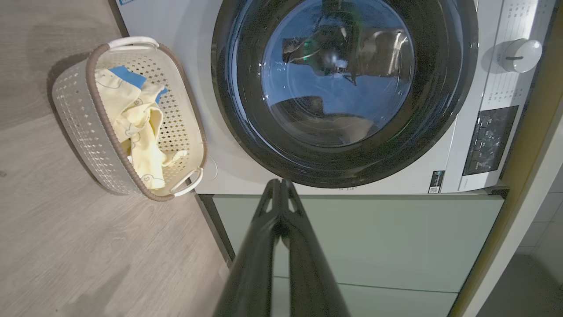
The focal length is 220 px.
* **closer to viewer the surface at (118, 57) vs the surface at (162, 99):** surface at (118, 57)
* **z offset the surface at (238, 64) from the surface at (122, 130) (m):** 0.07
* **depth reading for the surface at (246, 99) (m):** 0.48
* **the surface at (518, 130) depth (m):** 0.41
